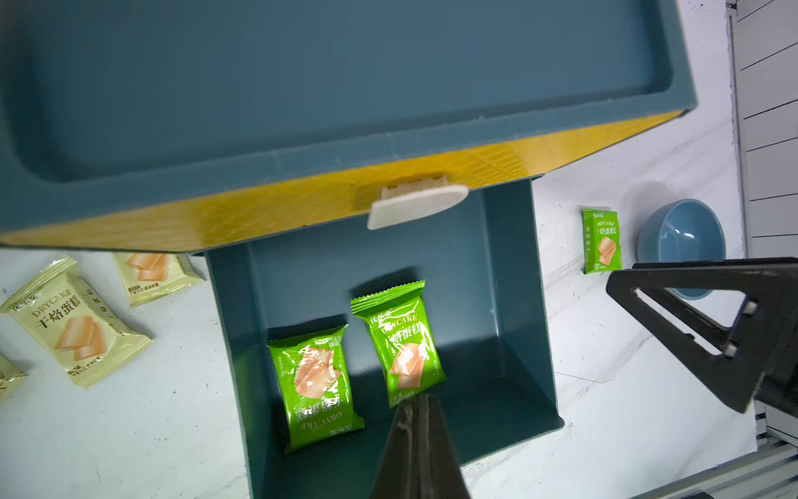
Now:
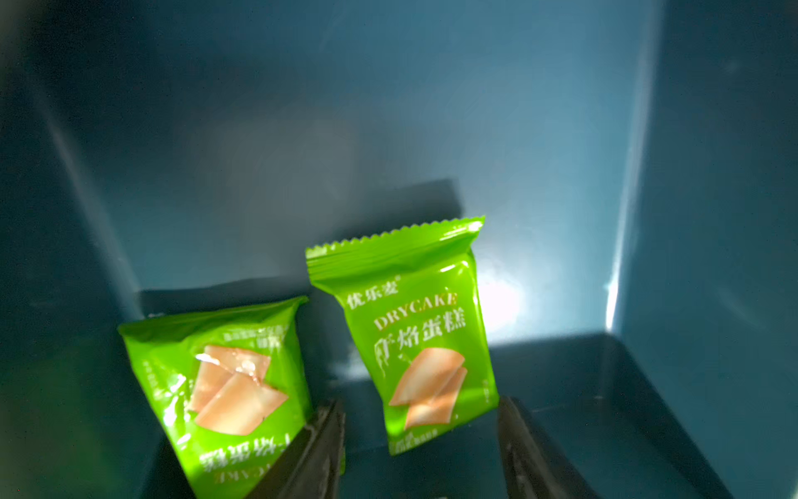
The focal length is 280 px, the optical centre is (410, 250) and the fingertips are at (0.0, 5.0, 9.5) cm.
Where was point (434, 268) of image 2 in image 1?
[405, 304]
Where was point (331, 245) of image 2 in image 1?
[362, 297]
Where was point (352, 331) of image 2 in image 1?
[373, 335]
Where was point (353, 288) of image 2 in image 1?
[372, 314]
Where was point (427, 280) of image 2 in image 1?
[403, 309]
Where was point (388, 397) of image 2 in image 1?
[389, 369]
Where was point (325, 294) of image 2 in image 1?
[358, 320]
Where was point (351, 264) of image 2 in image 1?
[370, 304]
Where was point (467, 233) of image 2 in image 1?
[418, 287]
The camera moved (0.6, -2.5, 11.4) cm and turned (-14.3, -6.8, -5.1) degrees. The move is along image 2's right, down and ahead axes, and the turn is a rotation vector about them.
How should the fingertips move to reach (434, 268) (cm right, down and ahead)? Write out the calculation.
In image 1: (405, 304)
Lens distortion: small, but non-square pixels can throw off triangulation
Depth ≈ 10.5 cm
Right of the camera = (x − centre x) × depth ÷ focal length = (434 − 410) × 10.5 ÷ 280 = 0.9 cm
Down from the camera = (y − centre y) × depth ÷ focal length = (268 − 250) × 10.5 ÷ 280 = 0.7 cm
Offset = (right, down, depth) − fingertips = (0.9, 0.7, 10.5) − (0.0, 5.0, 9.5) = (0.9, -4.3, 1.0) cm
Between the fingers? no
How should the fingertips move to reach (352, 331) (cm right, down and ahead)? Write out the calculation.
In image 1: (373, 335)
Lens distortion: small
With the camera's turn undone = (373, 335) rotated by (14.3, 6.8, 5.1) degrees = (403, 260)
Disparity in y = 260 − 331 = -71 px
Pixels from centre = 260 − 250 = 10 px
Depth = (focal length × move down − pixels from centre × move ahead) ÷ disparity = (280 × (-2.5) − 10 × 11.4) ÷ (-71) = (-700 − 114) ÷ (-71) = -814 ÷ (-71) = 11.5 cm
Right of the camera ≈ -2.4 cm
Down from the camera ≈ 3.1 cm
Offset = (right, down, depth) − fingertips = (-2.4, 3.1, 11.5) − (0.0, 5.0, 9.5) = (-2.4, -1.9, 2.0) cm
Between the fingers? no
